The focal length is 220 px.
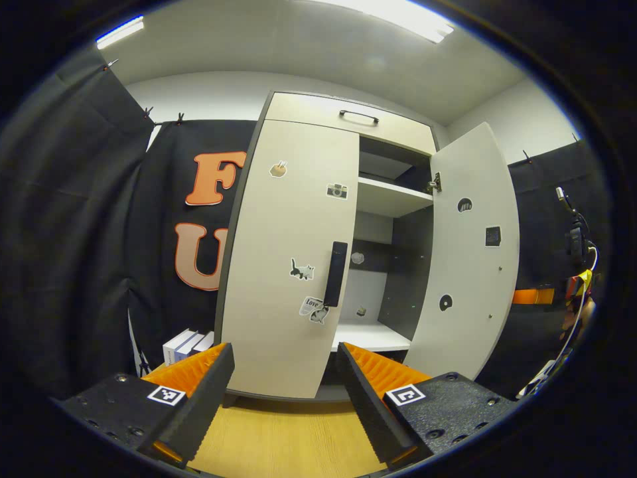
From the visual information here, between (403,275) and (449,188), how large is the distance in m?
0.36

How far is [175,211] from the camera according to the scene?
0.79 metres

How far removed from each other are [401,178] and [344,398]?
0.87m

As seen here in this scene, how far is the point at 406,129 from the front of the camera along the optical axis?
541mm

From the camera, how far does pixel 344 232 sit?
472 millimetres

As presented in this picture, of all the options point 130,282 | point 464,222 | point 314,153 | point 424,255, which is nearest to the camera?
point 464,222

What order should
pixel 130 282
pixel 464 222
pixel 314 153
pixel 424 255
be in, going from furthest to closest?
pixel 130 282 → pixel 424 255 → pixel 314 153 → pixel 464 222

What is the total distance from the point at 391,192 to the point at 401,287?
0.36 meters

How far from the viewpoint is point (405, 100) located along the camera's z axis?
4.101 ft

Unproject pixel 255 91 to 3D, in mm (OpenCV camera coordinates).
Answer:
(-342, -1053, 978)

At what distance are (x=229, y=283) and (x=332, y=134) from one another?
48.7cm

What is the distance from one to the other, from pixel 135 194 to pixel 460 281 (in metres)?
1.24

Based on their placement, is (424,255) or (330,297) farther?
(424,255)

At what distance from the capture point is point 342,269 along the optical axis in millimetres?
434

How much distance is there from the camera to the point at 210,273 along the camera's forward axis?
2.646 feet

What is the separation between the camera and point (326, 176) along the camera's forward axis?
1.568 feet

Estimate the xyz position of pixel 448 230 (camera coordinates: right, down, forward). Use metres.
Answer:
(0.329, -0.026, 0.465)

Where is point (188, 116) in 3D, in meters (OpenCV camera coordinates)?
(-0.711, -0.818, 0.856)

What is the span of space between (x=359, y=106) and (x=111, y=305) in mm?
1305

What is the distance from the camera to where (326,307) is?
0.45 m

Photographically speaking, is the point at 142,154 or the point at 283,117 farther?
the point at 142,154

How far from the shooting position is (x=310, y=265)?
453 millimetres
